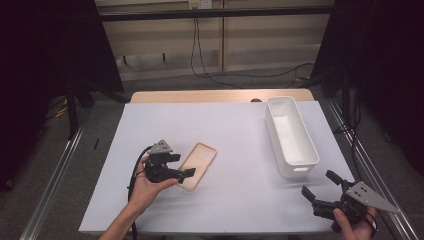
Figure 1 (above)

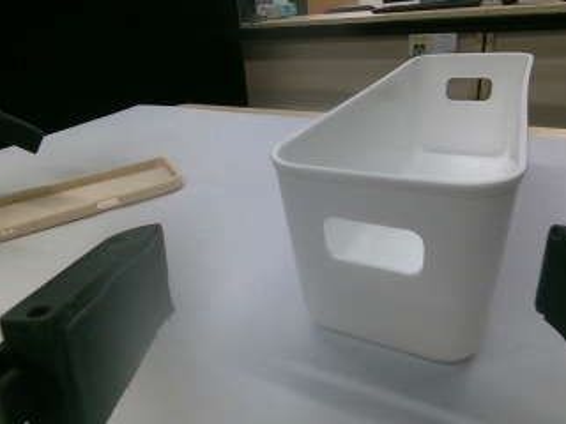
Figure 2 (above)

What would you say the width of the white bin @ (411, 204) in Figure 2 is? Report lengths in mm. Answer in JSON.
{"estimate_mm": 85}
